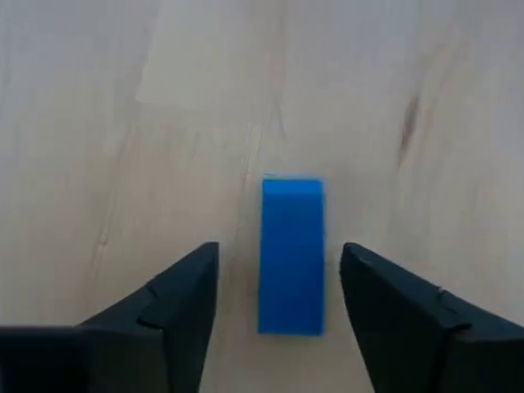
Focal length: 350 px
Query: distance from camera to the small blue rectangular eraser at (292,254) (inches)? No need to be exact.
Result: 4 in
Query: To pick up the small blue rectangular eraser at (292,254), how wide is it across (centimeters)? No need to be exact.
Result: 2 cm
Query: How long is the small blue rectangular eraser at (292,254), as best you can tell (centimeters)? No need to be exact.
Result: 5 cm
